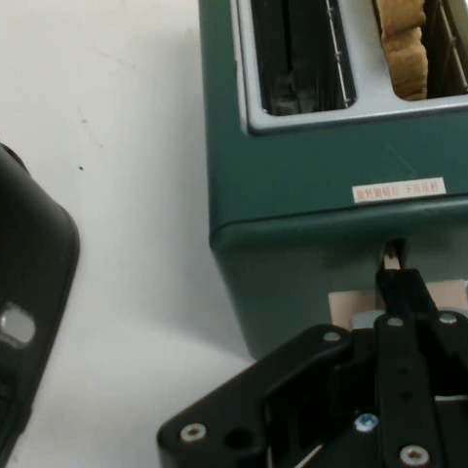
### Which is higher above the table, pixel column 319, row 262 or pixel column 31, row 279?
pixel column 319, row 262

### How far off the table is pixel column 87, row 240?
roughly 0.0cm

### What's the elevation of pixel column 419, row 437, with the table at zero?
roughly 22.3cm

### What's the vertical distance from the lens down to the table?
roughly 32.6cm

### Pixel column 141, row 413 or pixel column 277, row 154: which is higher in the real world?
pixel column 277, row 154

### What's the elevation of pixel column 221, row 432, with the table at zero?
roughly 21.3cm

